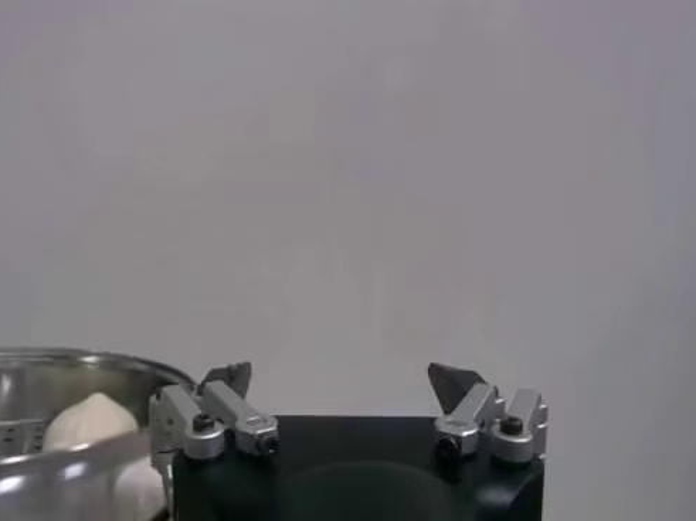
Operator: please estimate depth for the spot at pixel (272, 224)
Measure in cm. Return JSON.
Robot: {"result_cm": 60.5}
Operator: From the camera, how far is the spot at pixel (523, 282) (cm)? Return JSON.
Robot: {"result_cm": 51.8}
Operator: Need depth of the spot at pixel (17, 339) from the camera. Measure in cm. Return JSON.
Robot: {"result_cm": 71.4}
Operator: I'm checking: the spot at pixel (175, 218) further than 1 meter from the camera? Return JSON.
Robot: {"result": false}
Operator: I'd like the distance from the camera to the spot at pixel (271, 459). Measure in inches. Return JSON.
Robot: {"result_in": 5.6}
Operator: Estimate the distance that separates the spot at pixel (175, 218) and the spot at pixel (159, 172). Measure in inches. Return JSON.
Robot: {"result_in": 2.9}
